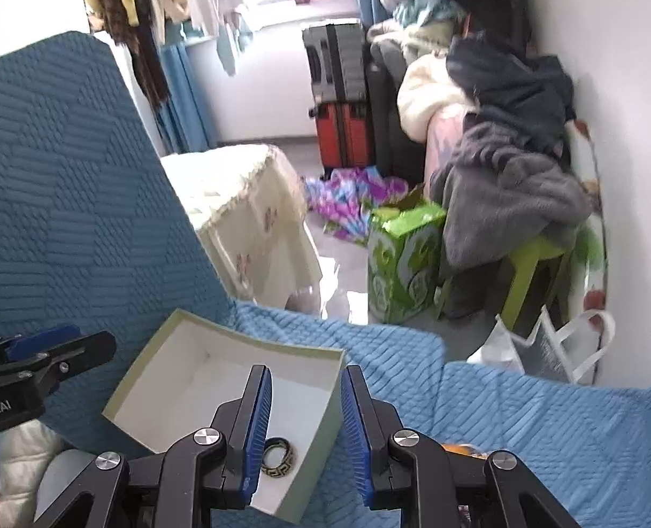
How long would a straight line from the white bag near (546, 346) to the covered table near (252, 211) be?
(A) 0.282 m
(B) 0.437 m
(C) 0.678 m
(C)

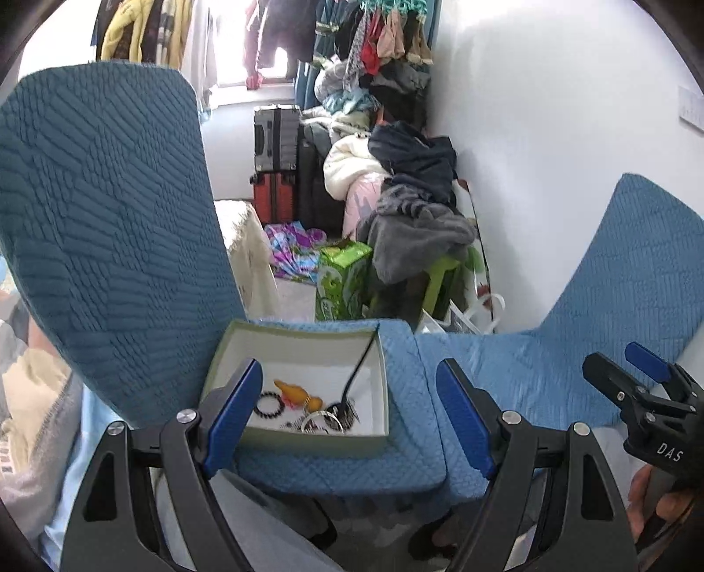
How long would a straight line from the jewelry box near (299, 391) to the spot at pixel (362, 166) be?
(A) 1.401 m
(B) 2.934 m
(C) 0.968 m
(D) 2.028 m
(C)

